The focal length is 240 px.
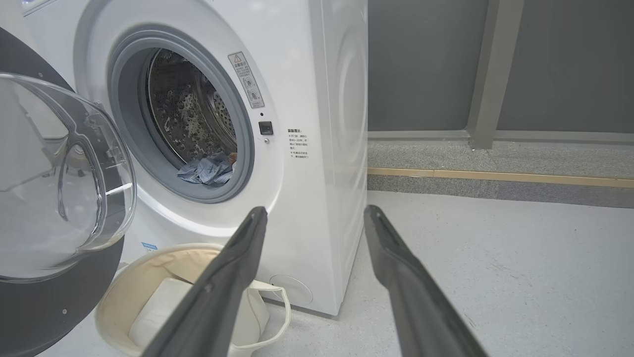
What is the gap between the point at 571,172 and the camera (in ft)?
2.941

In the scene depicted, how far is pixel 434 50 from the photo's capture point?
111.5 centimetres

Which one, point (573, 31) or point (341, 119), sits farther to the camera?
point (573, 31)

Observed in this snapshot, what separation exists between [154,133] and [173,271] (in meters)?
0.356

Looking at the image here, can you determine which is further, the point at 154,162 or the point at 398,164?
the point at 398,164

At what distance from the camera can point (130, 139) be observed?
0.541 meters

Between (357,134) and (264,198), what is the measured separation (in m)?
0.320

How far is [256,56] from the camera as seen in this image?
0.342m

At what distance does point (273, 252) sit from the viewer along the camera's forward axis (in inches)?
21.67

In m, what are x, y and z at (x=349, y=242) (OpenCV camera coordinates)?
(0.094, 0.126, 0.686)

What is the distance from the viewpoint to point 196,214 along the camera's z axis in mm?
606

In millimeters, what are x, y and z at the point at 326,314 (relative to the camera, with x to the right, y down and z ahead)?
(26, 312, 648)

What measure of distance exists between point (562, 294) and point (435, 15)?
1.158 metres

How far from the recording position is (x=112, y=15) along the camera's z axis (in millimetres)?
403

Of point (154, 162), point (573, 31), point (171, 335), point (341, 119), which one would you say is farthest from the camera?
point (573, 31)

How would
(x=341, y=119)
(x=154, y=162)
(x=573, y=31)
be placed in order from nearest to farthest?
(x=341, y=119)
(x=154, y=162)
(x=573, y=31)

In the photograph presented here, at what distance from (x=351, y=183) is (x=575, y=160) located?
105.7 centimetres

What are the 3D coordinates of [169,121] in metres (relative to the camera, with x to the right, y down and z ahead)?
(-0.375, -0.193, 0.613)

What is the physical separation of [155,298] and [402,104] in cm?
131.8

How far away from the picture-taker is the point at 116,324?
0.498 m

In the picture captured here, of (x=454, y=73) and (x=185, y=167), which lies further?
(x=454, y=73)

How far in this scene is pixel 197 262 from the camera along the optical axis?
0.620 meters

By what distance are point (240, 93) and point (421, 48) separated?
109.0cm
